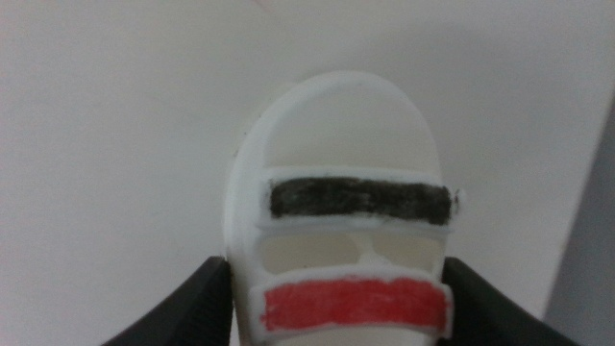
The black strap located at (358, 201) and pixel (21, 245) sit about 10.3 cm from each other.
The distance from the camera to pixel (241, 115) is 13.1 cm.
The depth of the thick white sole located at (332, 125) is 10.2 cm.
